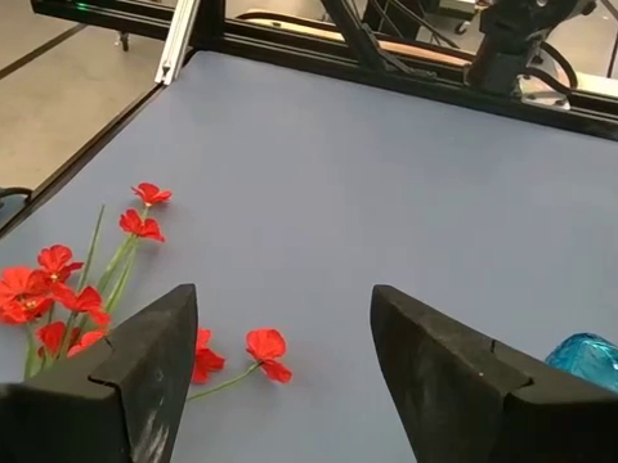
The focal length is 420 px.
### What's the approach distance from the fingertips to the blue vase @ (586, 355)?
4.5 centimeters

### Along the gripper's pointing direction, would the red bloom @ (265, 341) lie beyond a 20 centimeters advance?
no

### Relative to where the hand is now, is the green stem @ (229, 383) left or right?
left

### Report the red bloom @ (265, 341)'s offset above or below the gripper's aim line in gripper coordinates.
down: 9.1 centimeters

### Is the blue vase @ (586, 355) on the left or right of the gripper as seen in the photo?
right

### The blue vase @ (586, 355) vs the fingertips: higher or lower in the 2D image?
lower

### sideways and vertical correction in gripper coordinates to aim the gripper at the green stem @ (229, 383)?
left: 2.1 centimeters / down: 11.5 centimeters

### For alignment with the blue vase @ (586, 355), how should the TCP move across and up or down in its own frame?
right: 12.9 centimeters / down: 5.1 centimeters

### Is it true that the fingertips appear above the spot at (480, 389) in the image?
yes

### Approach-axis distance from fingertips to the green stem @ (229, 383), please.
10.4 centimeters

